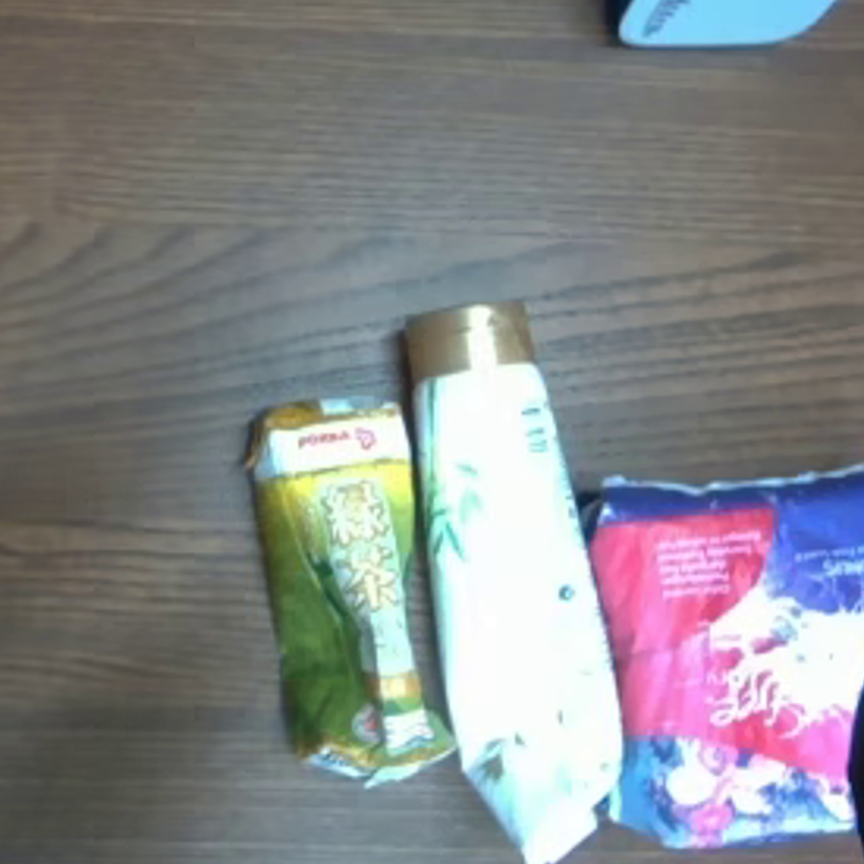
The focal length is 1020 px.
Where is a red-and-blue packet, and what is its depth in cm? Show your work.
Position in the image: (768, 576)
Edge pixels: (766, 483), (793, 837)
Size in the image = sqrt((793 - 766)**2 + (837 - 483)**2) = 355 px
Actual size ~ 12.3 cm
Distance from the camera = focal length * actual size / size in the image = 1020 * 12.3 / 355 = 35.3 cm
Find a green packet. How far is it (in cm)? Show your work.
Position in the image: (334, 460)
Edge pixels: (321, 403), (375, 782)
Size in the image = sqrt((375 - 321)**2 + (782 - 403)**2) = 383 px
Actual size ~ 13.5 cm
Distance from the camera = focal length * actual size / size in the image = 1020 * 13.5 / 383 = 36.0 cm
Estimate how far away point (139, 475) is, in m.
0.410
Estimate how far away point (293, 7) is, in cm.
44.5
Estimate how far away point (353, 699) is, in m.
0.354
